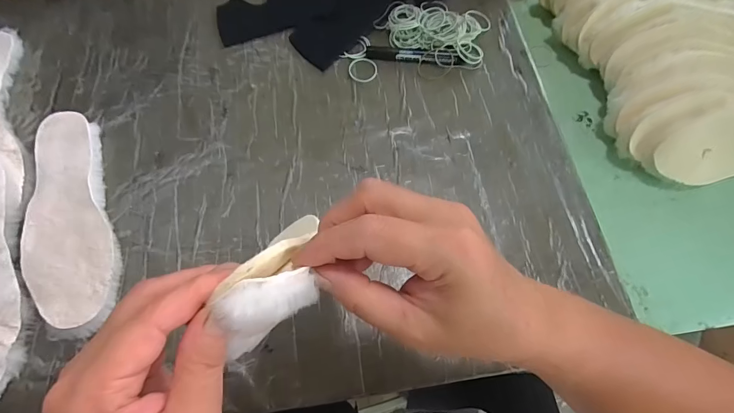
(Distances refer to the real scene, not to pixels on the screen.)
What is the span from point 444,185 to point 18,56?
647 millimetres

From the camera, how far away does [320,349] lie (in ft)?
1.316

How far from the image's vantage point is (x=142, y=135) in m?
0.511

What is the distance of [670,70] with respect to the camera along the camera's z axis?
500 mm

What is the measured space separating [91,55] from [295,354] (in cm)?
53.5

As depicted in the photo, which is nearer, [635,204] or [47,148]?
[47,148]

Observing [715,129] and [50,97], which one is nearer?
[715,129]

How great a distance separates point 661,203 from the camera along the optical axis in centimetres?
51.7

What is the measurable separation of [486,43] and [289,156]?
32.9cm

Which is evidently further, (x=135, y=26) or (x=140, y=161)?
(x=135, y=26)

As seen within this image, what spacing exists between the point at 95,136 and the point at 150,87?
3.93 inches

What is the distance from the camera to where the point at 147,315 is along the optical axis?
163 millimetres

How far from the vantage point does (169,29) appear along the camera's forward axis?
0.581 m

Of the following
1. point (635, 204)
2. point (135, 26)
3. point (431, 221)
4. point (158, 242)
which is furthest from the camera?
point (135, 26)

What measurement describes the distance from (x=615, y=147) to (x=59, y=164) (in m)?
0.726

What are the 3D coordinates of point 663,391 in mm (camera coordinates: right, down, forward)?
(170, 106, 215)

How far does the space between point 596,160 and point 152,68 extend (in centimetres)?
65.5

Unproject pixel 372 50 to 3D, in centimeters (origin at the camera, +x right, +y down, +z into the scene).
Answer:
(0.8, -22.7, 54.8)

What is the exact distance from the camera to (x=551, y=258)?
1.408 ft

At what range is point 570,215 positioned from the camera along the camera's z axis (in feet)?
1.461

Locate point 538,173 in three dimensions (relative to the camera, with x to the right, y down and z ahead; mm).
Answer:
(214, -41, 470)

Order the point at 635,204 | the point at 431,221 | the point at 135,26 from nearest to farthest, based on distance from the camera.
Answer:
the point at 431,221
the point at 635,204
the point at 135,26

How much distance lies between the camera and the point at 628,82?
1.676 ft
